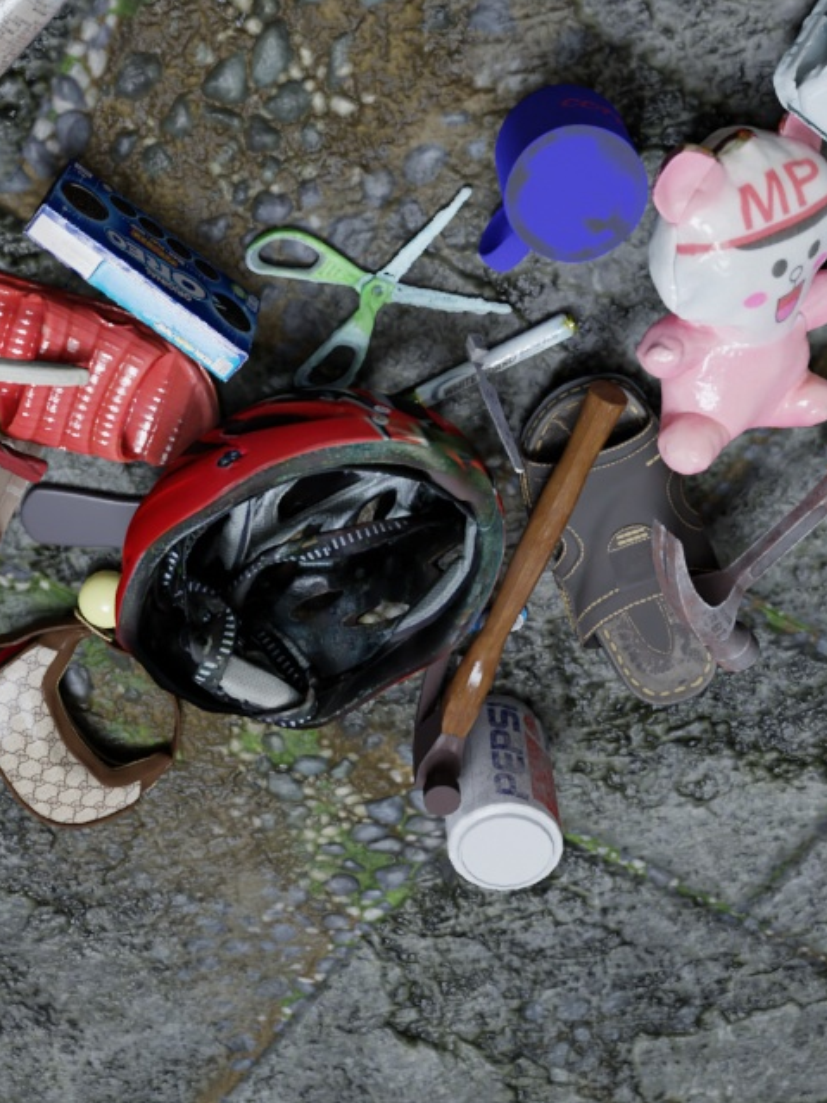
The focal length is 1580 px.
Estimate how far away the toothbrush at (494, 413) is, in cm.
94.1
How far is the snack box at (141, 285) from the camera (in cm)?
96.1
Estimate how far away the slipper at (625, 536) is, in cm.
105.6
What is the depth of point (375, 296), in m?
0.99
